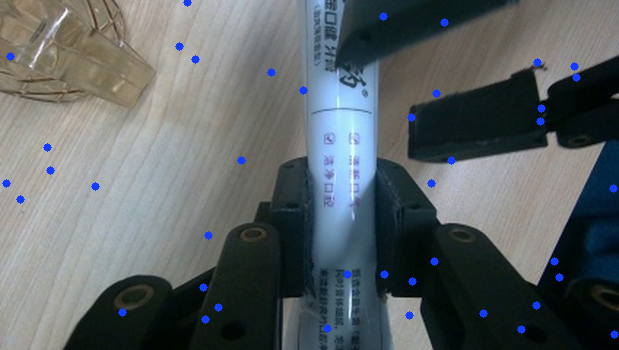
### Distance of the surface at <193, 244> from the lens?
17 cm

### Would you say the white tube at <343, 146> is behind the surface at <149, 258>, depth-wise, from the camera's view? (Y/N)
N

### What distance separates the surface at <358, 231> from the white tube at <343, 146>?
2 cm

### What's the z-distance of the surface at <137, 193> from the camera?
17 cm

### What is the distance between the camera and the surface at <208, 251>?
17 cm

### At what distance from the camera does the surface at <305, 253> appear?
8 cm

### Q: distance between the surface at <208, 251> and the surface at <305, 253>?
11 cm

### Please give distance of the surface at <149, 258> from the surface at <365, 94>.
15 cm

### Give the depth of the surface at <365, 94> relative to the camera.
8 cm

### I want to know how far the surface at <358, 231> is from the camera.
8 cm

